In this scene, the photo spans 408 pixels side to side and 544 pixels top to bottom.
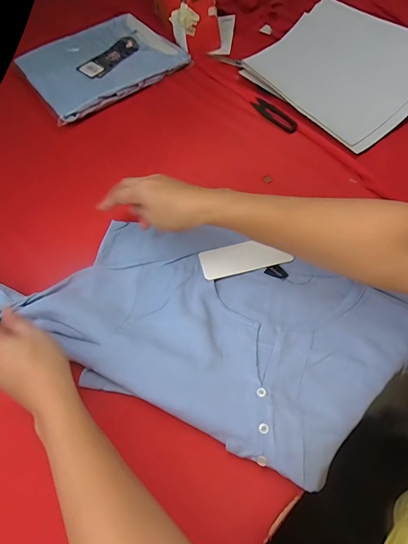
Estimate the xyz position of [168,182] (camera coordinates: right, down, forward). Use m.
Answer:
(-0.040, -0.101, 0.395)

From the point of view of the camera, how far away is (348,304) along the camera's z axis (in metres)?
0.438

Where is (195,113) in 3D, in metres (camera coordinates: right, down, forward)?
(-0.014, -0.278, 0.618)

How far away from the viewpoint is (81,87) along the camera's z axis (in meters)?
0.619

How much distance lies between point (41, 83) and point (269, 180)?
0.443m

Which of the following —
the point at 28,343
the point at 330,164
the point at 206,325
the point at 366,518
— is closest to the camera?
the point at 28,343

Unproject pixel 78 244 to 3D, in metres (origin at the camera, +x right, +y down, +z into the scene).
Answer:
(-0.182, -0.040, 0.510)

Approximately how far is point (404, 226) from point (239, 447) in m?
0.264

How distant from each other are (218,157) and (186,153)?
53mm

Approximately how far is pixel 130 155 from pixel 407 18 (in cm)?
51.0

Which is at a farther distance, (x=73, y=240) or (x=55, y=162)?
(x=55, y=162)

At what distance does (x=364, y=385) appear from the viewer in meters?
0.393

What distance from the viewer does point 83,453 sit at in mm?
279

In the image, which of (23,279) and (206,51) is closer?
(23,279)

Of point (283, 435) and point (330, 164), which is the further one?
point (330, 164)

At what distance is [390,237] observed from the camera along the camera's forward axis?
1.024 feet

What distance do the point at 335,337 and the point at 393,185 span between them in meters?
0.241

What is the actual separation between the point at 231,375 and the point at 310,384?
89 mm

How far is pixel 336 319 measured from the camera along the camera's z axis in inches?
16.96

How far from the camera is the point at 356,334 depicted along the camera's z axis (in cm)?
42.0

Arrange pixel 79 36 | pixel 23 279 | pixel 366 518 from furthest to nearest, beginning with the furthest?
pixel 366 518
pixel 79 36
pixel 23 279

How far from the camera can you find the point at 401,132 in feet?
1.808

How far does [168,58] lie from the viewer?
656mm
